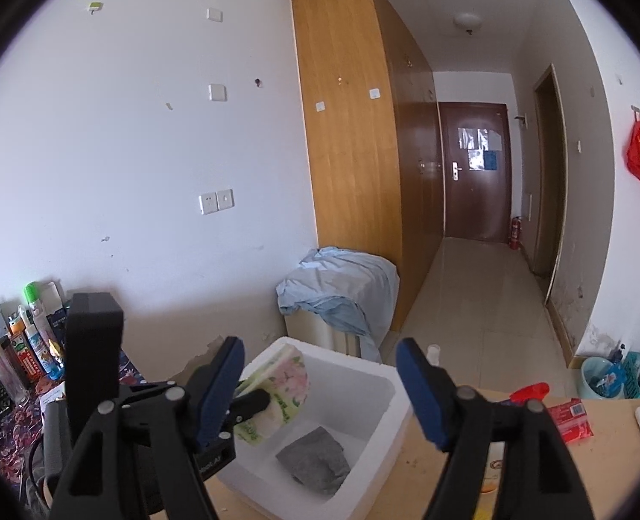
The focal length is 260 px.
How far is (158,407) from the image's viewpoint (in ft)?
0.204

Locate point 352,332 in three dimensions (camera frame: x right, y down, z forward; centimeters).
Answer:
(16.1, 36.4, 127.2)

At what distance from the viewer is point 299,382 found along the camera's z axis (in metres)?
0.201

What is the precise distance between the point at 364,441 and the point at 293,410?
155mm

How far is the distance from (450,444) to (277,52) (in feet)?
5.823

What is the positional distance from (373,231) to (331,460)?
4.636ft

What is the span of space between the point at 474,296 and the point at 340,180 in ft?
4.946

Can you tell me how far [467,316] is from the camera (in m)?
1.736

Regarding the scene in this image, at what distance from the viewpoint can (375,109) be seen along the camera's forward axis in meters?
1.273

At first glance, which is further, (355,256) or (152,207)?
(355,256)

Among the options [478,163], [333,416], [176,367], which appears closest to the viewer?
[333,416]

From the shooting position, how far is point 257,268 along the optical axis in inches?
52.39

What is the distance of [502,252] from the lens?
282.9 centimetres

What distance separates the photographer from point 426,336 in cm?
160.7

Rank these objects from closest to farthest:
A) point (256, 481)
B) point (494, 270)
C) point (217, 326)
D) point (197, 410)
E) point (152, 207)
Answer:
point (197, 410)
point (256, 481)
point (152, 207)
point (217, 326)
point (494, 270)

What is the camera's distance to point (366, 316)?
50.02 inches

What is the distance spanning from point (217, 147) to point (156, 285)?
644 mm

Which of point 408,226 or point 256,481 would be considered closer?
point 256,481

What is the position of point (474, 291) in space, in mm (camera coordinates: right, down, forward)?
(1394, 271, 2048)

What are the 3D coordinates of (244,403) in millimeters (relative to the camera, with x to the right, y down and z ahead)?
(-54, 102, 162)

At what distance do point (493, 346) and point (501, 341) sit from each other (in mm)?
86

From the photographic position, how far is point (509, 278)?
2.140 meters

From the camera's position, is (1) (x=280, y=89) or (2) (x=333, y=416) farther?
(1) (x=280, y=89)
